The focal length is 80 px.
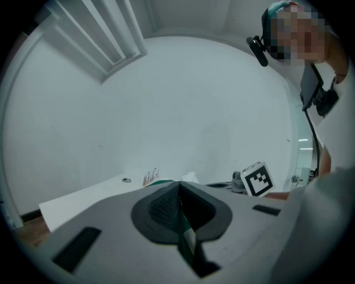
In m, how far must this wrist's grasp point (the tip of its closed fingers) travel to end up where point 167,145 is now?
0.484

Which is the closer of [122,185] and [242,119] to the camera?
[122,185]

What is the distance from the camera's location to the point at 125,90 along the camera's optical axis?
0.640 metres

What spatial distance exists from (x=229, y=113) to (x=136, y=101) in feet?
2.508

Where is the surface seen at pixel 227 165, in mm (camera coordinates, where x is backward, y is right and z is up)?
(-546, 355, -183)

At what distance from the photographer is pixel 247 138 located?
1.816 ft

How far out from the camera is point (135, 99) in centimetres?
62.6

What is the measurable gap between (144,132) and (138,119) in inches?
4.80

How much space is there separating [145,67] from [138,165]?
3.048ft

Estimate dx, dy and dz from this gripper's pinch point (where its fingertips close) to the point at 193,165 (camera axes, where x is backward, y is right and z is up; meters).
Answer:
(-0.452, 0.096, -0.121)

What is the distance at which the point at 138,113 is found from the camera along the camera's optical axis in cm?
61.4

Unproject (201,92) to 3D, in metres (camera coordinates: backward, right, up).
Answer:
(-0.604, 0.187, 0.393)

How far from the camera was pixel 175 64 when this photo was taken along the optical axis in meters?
0.637

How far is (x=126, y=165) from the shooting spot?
0.582m

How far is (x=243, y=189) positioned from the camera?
0.142m

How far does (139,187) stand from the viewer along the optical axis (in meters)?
0.468

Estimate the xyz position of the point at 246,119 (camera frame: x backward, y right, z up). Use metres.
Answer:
(-0.565, 0.560, 0.173)

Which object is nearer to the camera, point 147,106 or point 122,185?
point 122,185

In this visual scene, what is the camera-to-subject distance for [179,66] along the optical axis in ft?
2.075

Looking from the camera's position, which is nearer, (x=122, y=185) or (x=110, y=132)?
(x=122, y=185)

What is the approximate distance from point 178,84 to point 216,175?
30.60 inches

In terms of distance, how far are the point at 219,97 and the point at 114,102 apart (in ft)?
3.051

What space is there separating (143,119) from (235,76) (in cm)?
93.9

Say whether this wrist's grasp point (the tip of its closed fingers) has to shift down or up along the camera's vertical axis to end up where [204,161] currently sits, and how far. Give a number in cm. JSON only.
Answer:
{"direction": "down", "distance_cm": 8.7}

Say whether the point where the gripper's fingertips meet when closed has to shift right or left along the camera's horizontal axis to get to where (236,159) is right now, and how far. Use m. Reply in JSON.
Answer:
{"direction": "right", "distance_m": 0.428}
